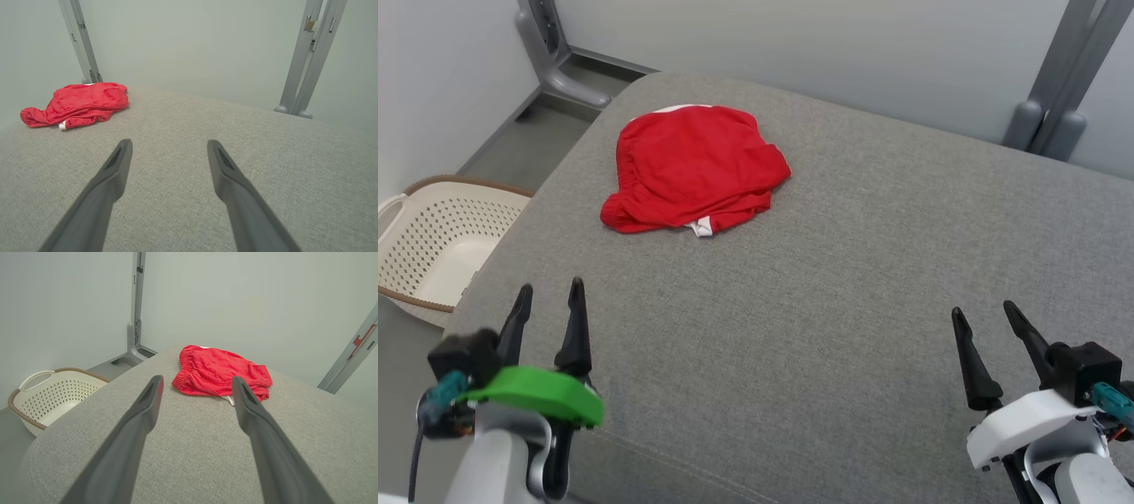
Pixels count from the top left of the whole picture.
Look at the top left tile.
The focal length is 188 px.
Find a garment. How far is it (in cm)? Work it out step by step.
Location: (77, 104)
Edges: (20, 115), (127, 96)
Apparent size = √((127 - 20)² + (115 - 96)²) = 109 px
Real size ≈ 23.2 cm
Distance = focal length × real size / apparent size = 188 × 23.2 / 109 = 40.0 cm
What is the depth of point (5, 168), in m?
0.31
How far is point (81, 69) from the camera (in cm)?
102.3
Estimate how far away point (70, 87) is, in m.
0.51
